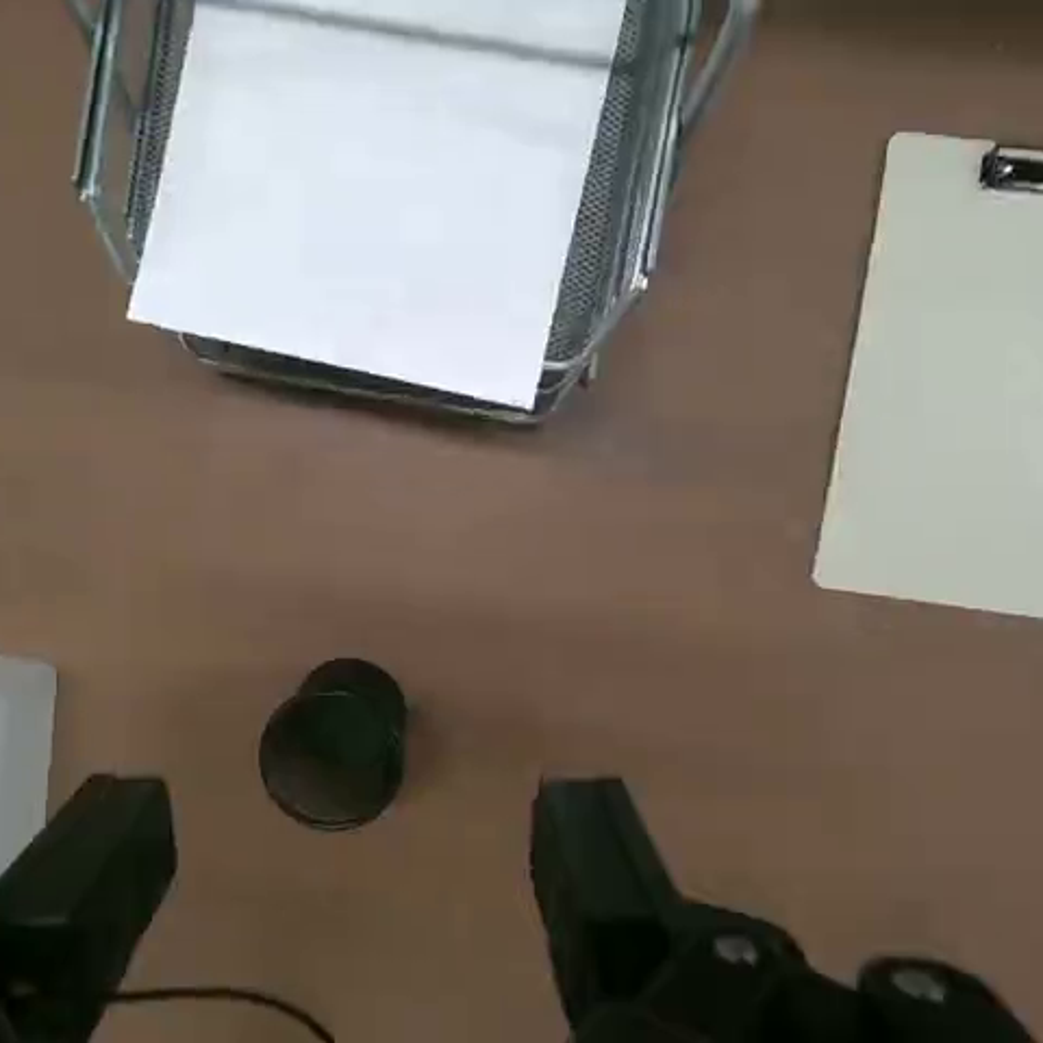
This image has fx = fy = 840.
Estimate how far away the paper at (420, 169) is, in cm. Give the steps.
Actual size ~ 20.7 cm
Edge pixels: (174, 114), (577, 205)
Size in the image = sqrt((577 - 174)**2 + (205 - 114)**2) = 413 px
Distance from the camera = focal length * actual size / size in the image = 840 * 20.7 / 413 = 42.1 cm
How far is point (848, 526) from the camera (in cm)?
57.9
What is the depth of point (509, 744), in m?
0.605
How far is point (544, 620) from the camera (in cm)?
59.7
